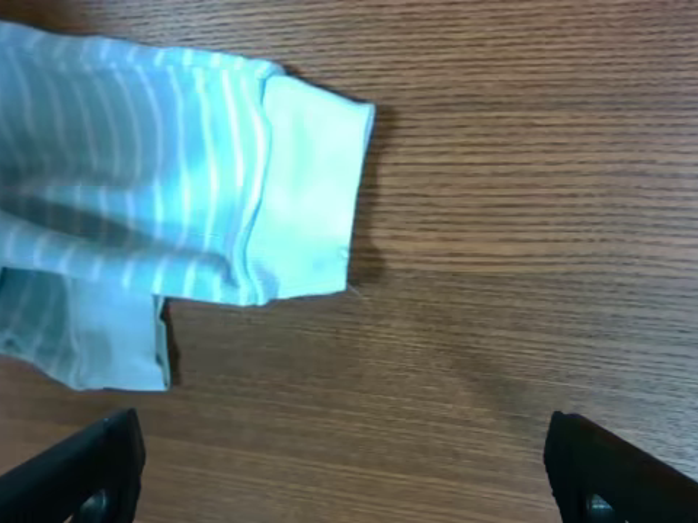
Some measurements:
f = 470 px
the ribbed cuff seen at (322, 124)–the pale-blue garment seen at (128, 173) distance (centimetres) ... 7.4
